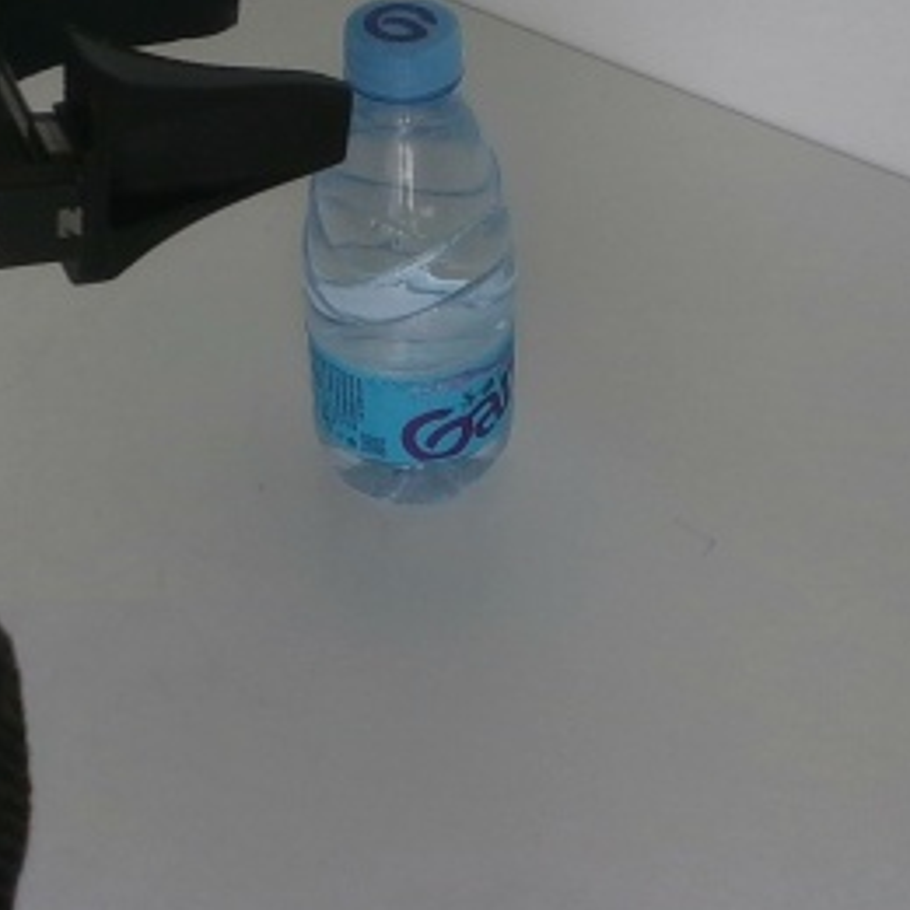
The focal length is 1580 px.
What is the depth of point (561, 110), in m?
0.679
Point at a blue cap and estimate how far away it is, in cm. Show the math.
Pixel: (400, 40)
Edges: (344, 49), (460, 49)
Size in pixels = 460 - 344 = 116 px
Actual size ≈ 3.1 cm
Distance from the camera = focal length · actual size / size in pixels = 1580 · 3.1 / 116 = 42.2 cm
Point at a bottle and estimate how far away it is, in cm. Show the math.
Pixel: (407, 225)
Edges: (306, 250), (512, 250)
Size in pixels = 512 - 306 = 206 px
Actual size ≈ 5.9 cm
Distance from the camera = focal length · actual size / size in pixels = 1580 · 5.9 / 206 = 45.3 cm
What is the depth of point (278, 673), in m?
0.468
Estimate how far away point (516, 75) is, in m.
0.699
